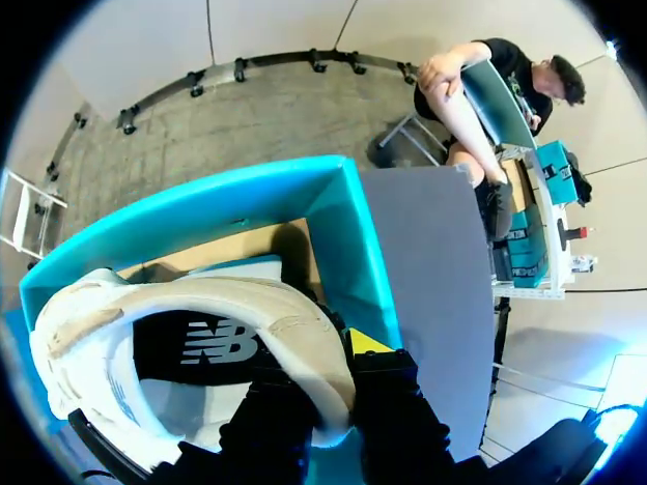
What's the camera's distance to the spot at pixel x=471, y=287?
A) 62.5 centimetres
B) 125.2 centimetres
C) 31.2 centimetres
C) 31.2 centimetres

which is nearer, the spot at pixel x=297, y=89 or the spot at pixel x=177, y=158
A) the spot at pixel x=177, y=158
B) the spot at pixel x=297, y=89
A) the spot at pixel x=177, y=158

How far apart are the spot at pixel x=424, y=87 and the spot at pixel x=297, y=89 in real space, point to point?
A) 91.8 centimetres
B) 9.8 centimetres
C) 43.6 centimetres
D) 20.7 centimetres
A) 91.8 centimetres

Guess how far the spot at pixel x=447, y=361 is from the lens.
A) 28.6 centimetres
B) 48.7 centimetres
A) 28.6 centimetres

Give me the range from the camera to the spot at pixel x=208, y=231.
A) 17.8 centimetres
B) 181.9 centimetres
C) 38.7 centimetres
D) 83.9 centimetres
A) 17.8 centimetres

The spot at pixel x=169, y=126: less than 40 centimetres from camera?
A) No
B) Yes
A) No

